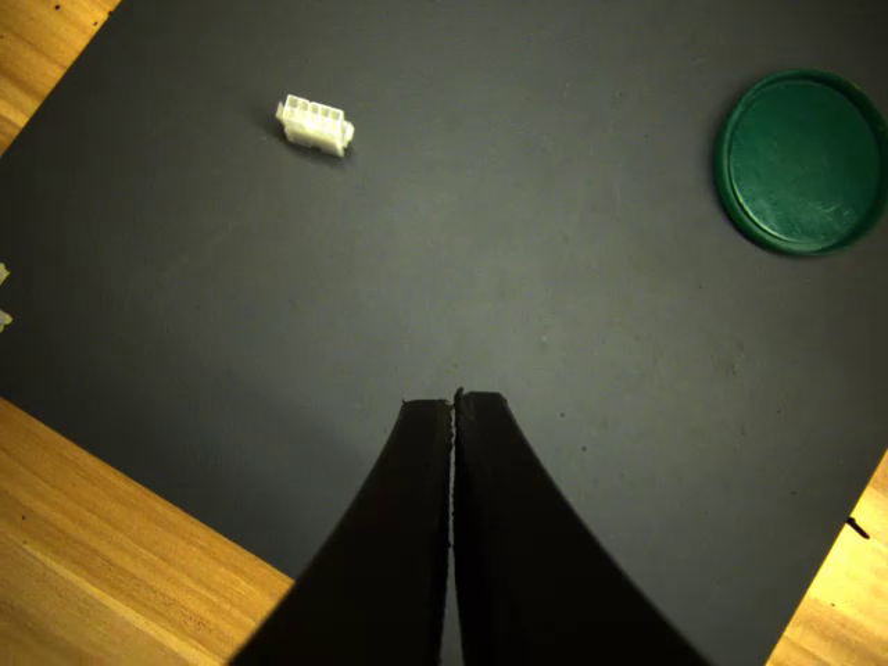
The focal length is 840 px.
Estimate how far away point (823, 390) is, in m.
0.332
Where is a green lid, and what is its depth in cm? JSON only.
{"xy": [802, 142], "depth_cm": 34.6}
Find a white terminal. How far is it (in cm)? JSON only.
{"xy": [315, 125], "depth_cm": 31.0}
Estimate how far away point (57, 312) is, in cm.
30.3
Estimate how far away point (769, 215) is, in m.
0.337
